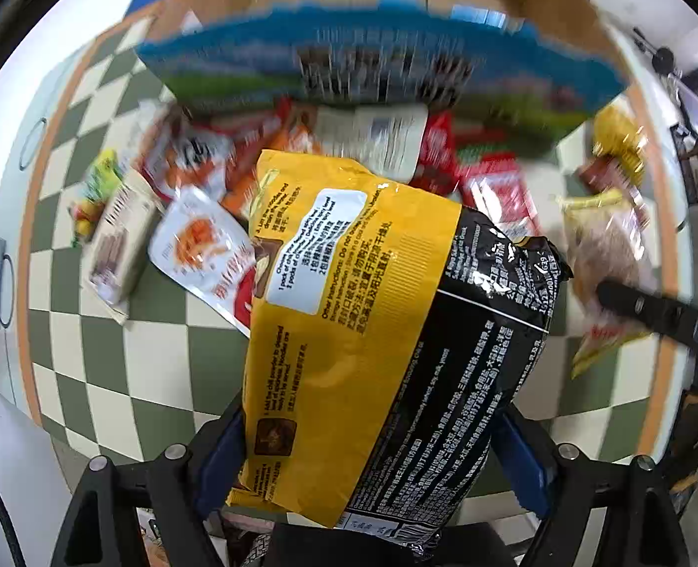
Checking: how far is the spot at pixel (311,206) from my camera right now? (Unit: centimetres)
8.9 cm
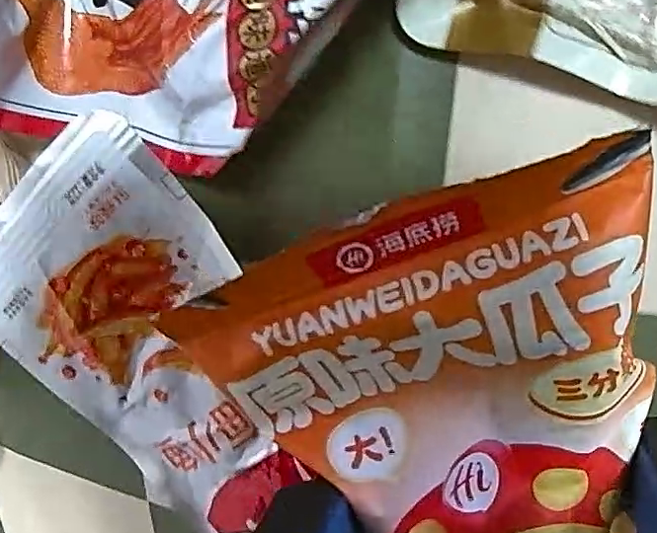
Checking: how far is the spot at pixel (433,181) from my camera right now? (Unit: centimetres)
13.0 cm
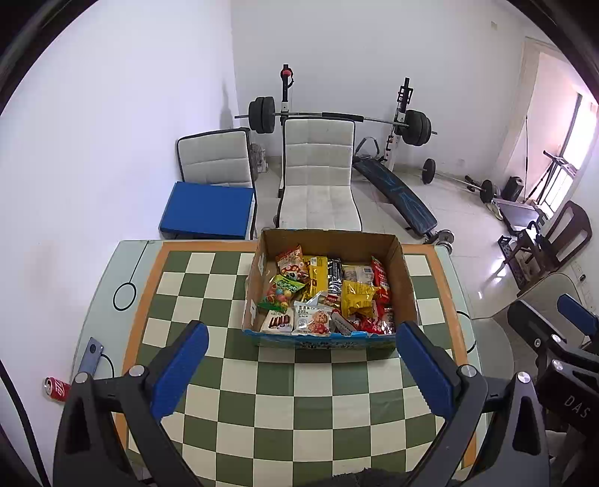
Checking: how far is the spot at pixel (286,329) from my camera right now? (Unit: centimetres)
41.8 cm
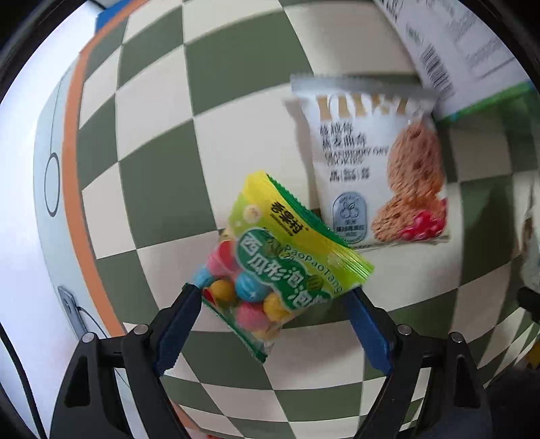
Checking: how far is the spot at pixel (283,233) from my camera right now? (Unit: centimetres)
9.5 cm
